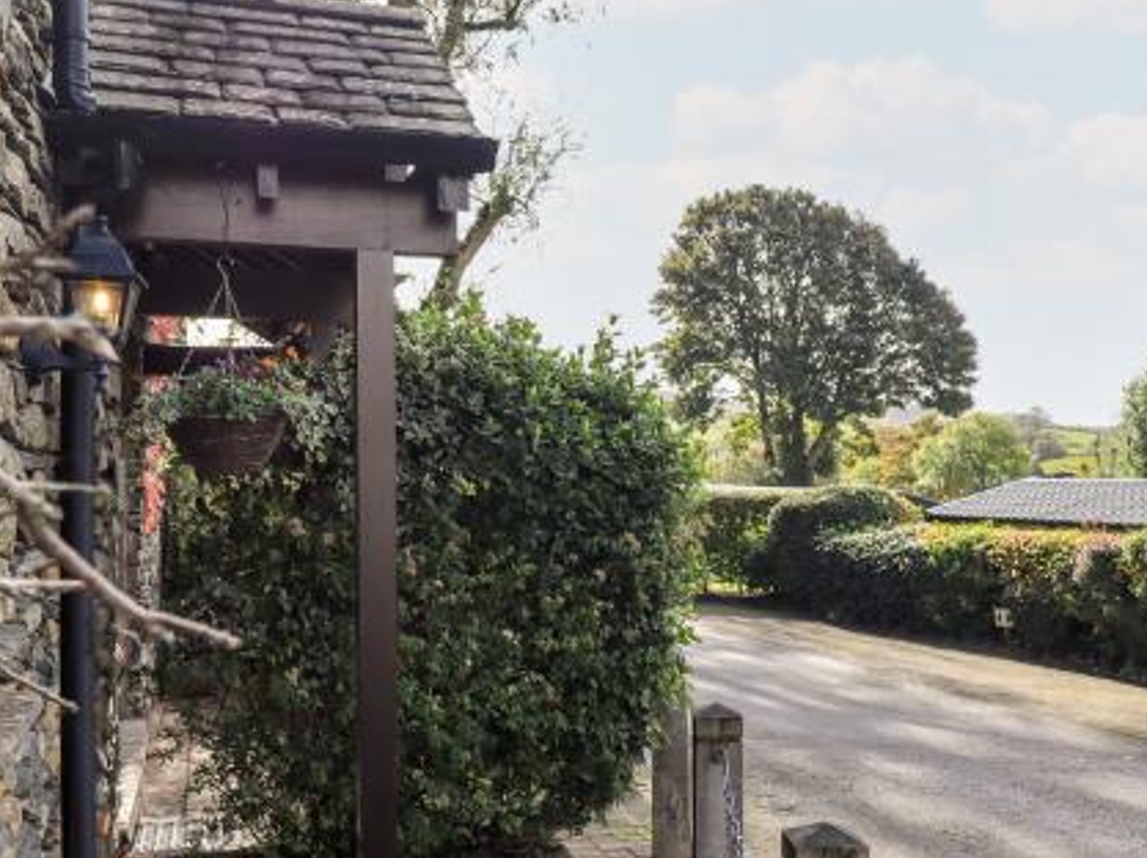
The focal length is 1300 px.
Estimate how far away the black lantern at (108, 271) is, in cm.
403.1
